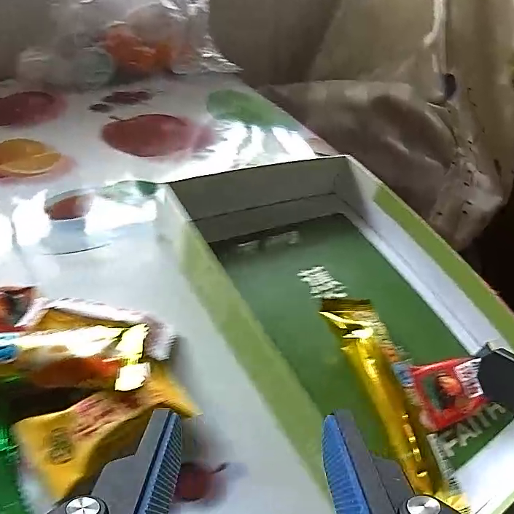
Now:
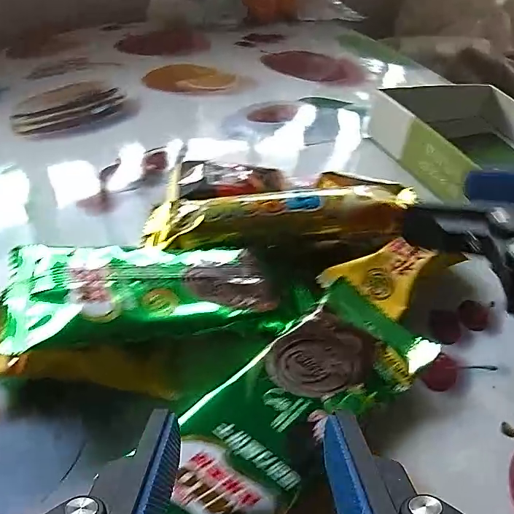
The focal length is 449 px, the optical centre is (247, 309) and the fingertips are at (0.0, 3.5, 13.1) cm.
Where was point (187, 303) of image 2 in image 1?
out of view
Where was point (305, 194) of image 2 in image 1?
[5, 342]
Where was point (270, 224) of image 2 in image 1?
out of view
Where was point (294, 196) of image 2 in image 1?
out of view
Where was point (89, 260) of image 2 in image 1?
out of view
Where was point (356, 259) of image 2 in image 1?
[46, 414]
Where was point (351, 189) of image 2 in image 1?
[57, 335]
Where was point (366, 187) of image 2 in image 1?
[83, 329]
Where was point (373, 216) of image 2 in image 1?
[66, 370]
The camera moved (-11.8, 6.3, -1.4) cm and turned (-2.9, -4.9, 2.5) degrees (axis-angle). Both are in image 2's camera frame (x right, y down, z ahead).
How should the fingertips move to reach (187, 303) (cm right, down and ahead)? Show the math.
In image 1: out of view, so can't triangulate
Depth by eye ≈ 16.9 cm
Right of the camera = (x - centre x) × depth / focal length = (187 - 247) × 16.9 / 449 = -2.3 cm
Down from the camera = (y - centre y) × depth / focal length = (303 - 309) × 16.9 / 449 = -0.2 cm
From the fingertips = (right, down, depth) - fingertips = (-2.3, -0.2, 16.9) - (0.0, 3.5, 13.1) = (-2.3, -3.7, 3.8) cm
Between the fingers? no
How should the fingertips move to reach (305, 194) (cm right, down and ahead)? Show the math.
In image 1: (5, 342)
Lens distortion: too large to triangulate
Depth by eye ≈ 20.2 cm
Right of the camera ≈ 2.7 cm
Down from the camera ≈ -5.4 cm
From the fingertips = (right, down, depth) - fingertips = (2.7, -5.4, 20.2) - (0.0, 3.5, 13.1) = (2.7, -8.9, 7.1) cm
Between the fingers? no
